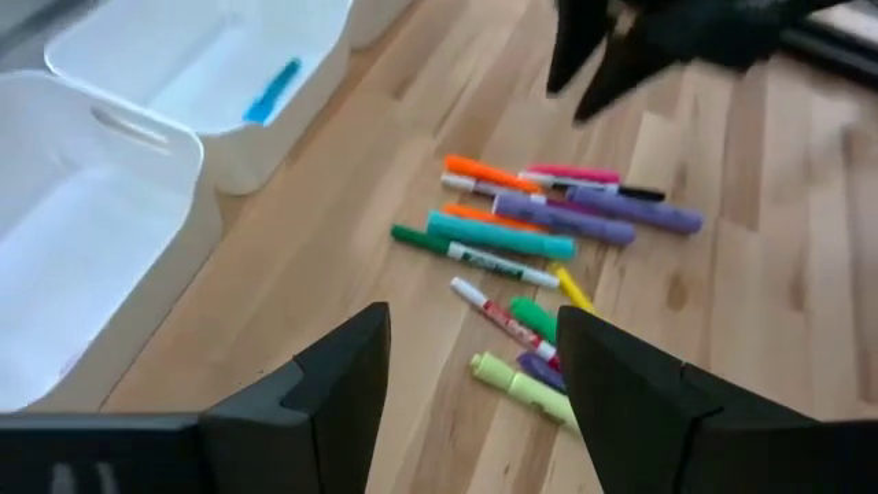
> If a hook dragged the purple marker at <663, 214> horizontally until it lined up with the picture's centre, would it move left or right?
left
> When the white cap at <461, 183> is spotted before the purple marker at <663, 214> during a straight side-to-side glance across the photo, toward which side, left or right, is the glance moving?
right
